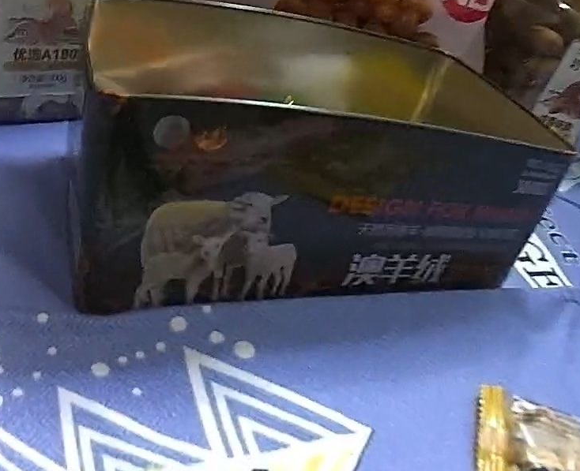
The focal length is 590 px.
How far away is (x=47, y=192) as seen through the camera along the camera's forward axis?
0.241 m

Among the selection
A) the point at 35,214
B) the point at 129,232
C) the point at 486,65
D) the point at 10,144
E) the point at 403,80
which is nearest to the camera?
the point at 129,232

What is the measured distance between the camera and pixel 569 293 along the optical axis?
275 millimetres

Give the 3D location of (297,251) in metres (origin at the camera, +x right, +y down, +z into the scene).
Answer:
(0.003, 0.006, 0.208)

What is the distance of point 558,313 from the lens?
10.33 inches

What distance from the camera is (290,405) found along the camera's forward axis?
0.182m

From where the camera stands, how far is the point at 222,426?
170mm

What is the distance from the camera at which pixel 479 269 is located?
0.252 meters

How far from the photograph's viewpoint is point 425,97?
32.6 cm

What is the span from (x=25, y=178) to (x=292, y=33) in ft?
0.469

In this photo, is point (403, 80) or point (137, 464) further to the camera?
point (403, 80)

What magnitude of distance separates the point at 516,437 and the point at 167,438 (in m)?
0.121

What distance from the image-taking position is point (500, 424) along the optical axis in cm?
19.4

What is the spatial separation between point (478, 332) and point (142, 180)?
150mm

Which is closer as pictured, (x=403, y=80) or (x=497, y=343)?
(x=497, y=343)

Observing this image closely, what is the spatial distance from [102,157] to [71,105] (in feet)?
0.540

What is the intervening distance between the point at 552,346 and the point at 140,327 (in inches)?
6.97

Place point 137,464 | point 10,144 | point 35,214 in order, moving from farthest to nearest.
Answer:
point 10,144 → point 35,214 → point 137,464

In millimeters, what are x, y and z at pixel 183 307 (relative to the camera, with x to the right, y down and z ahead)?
(-37, 24, 202)

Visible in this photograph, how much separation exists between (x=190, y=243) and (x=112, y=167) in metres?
0.039

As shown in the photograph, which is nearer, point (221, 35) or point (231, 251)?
point (231, 251)

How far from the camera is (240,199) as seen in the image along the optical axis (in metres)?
0.185

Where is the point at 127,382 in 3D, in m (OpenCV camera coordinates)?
(-0.052, 0.043, 0.174)
